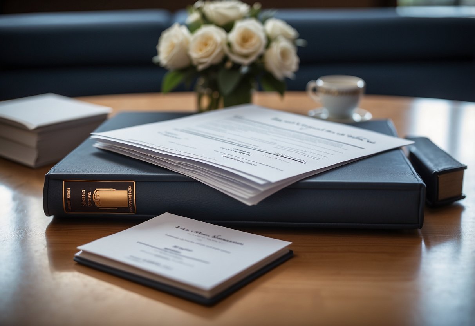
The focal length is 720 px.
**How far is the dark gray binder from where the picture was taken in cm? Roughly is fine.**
roughly 62 centimetres

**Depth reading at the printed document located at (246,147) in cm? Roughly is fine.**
roughly 65 centimetres

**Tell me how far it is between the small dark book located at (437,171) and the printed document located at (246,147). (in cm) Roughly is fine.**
roughly 17 centimetres

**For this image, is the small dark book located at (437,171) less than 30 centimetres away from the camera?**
nope

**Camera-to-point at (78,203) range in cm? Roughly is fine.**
roughly 62 centimetres

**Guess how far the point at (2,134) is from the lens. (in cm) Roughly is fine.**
roughly 79 centimetres

